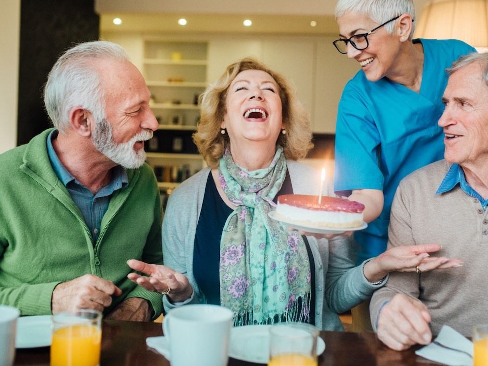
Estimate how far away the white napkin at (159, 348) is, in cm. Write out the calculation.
Endpoints: (145, 339), (170, 356)
Physical span: about 6.1 cm
Span in pixels = sqrt((170 - 145)^2 + (356 - 339)^2) = 30 px
Focal length: about 530 px
Depth = focal length * physical span / span in pixels = 530 * 6.1 / 30 = 107.8 cm
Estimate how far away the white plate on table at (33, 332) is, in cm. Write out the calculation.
Endpoints: (16, 332), (51, 332)
Physical span: about 7.6 cm
Span in pixels = 51 - 16 = 35 px
Depth = focal length * physical span / span in pixels = 530 * 7.6 / 35 = 115.1 cm
